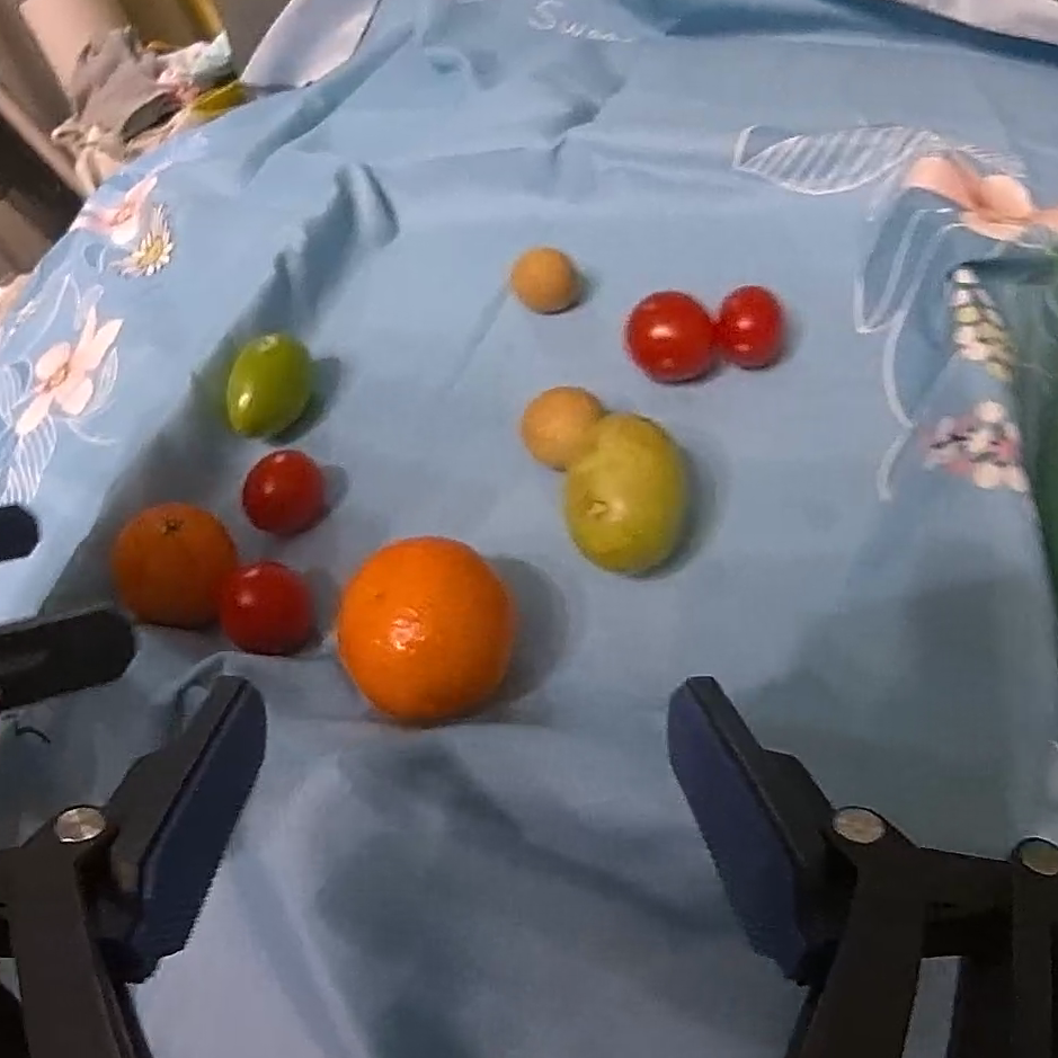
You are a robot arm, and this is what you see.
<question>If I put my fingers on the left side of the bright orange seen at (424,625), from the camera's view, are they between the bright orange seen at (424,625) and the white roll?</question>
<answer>Yes.</answer>
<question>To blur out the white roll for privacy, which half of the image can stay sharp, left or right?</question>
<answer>Right.</answer>
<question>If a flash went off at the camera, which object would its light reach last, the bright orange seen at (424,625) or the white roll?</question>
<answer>The white roll.</answer>
